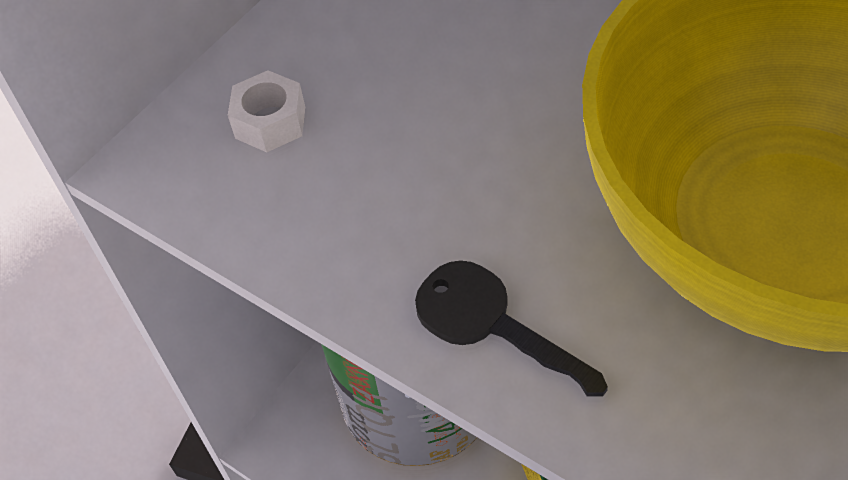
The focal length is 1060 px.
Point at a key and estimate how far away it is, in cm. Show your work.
Location: (486, 315)
Edges: (422, 283), (600, 372)
Span in the image = √((600 − 422)² + (372 − 283)²) = 199 px
Actual span ≈ 4.9 cm
Depth = focal length × actual span ÷ span in the image = 1060 × 4.9 ÷ 199 = 26.1 cm
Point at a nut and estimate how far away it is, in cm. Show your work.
Location: (263, 98)
Edges: (231, 126), (302, 96)
Span in the image = √((302 − 231)² + (126 − 96)²) = 77 px
Actual span ≈ 2.1 cm
Depth = focal length × actual span ÷ span in the image = 1060 × 2.1 ÷ 77 = 28.9 cm
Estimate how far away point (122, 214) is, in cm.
28.8
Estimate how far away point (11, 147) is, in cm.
82.6
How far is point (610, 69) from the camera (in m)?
0.253
